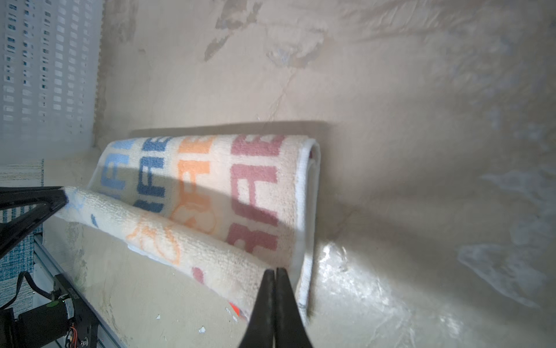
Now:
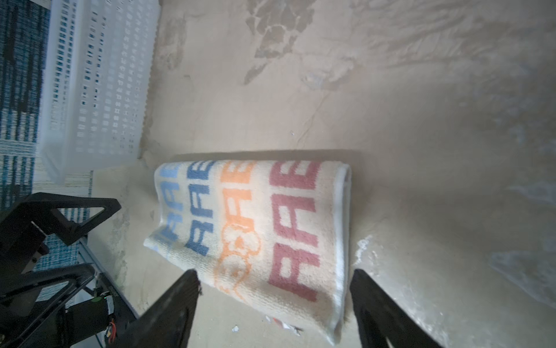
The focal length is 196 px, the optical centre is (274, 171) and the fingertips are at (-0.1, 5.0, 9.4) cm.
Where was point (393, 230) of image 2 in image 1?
[363, 224]
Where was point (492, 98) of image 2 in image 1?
[469, 76]
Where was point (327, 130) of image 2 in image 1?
[295, 113]
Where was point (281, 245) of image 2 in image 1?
[237, 226]
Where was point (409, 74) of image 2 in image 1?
[383, 49]
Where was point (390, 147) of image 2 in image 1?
[361, 132]
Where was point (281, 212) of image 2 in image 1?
[240, 186]
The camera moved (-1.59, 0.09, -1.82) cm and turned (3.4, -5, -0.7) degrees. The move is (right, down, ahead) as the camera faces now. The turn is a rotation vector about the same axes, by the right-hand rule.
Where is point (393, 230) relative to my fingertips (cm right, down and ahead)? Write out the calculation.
In image 1: (363, 224)
Lens distortion: small
With the camera's turn undone = (363, 224) rotated by (-3.4, 5, 0.7) degrees = (386, 241)
Parallax in y = 241 - 230 = 11 px
Pixels from centre = 241 - 171 = 70 px
Depth = (focal length * move down - pixels from centre * move ahead) / parallax = (196 * 0.09 - 70 * (-1.82)) / 11 = (17.64 - (-127.4)) / 11 = 145.04 / 11 = 13.2 cm
Right of the camera: about 8.0 cm
Down from the camera: about 3.8 cm
Offset = (right, down, depth) - fingertips = (8.0, 3.8, 13.2) - (-0.1, 5.0, 9.4) = (8.1, -1.2, 3.8) cm
Would closing now pinch that exact spot? no
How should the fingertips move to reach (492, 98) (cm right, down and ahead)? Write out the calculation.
In image 1: (469, 76)
Lens distortion: small, but non-square pixels can throw off triangulation
Estimated depth: about 11.0 cm
Right of the camera: about 12.3 cm
Down from the camera: about -3.9 cm
Offset = (right, down, depth) - fingertips = (12.3, -3.9, 11.0) - (-0.1, 5.0, 9.4) = (12.4, -8.9, 1.6) cm
Would closing now pinch that exact spot? no
